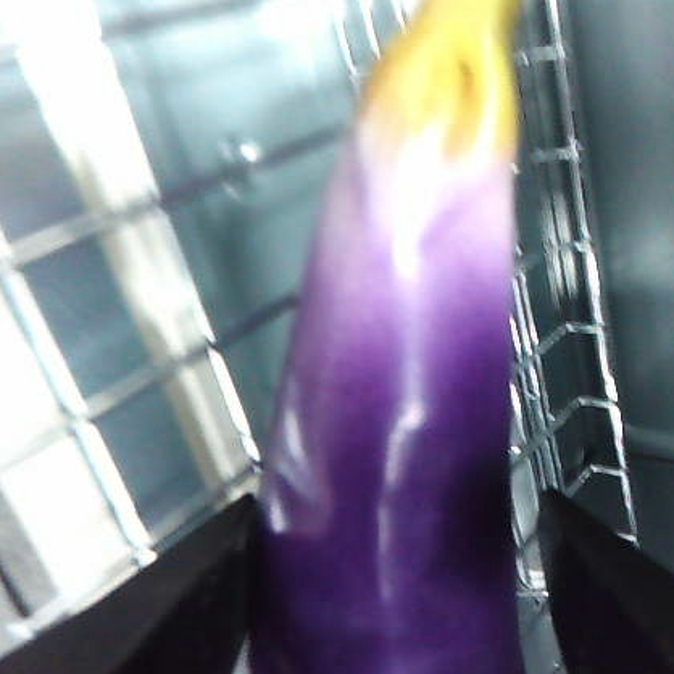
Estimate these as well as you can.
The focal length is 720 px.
my fingertips and the eggplant: how far apart? I'd put it at 24mm.
